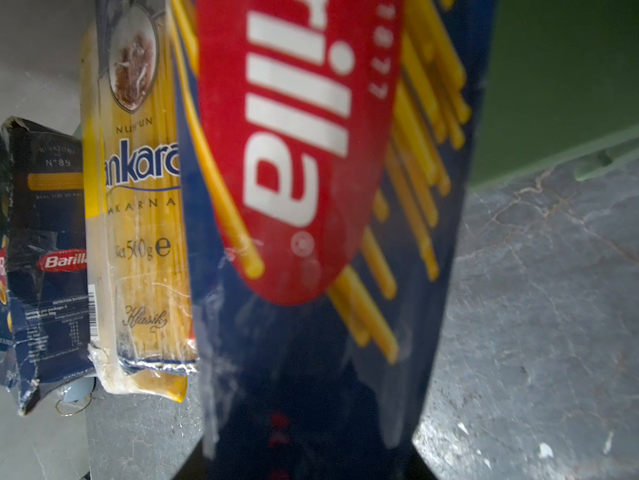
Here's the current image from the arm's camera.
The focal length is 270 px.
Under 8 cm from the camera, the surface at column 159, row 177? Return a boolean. False
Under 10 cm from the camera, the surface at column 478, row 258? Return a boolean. False
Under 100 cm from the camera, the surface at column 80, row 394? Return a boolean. True
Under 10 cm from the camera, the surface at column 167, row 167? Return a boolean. False
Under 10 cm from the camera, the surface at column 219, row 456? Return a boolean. True
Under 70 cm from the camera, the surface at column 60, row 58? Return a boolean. True
